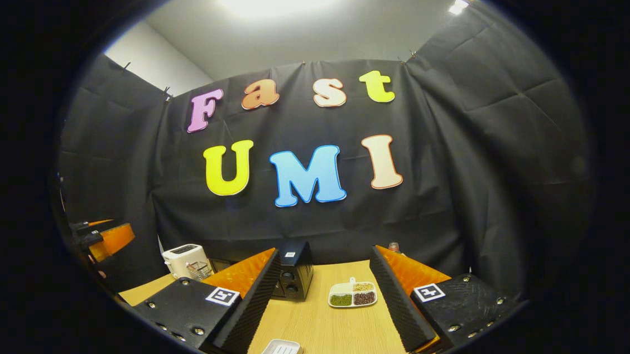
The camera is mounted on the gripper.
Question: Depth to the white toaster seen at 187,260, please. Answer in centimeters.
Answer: around 53.3 centimeters

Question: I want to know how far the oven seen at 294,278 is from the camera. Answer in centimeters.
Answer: around 44.5 centimeters

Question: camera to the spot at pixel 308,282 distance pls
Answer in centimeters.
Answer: around 51.2 centimeters

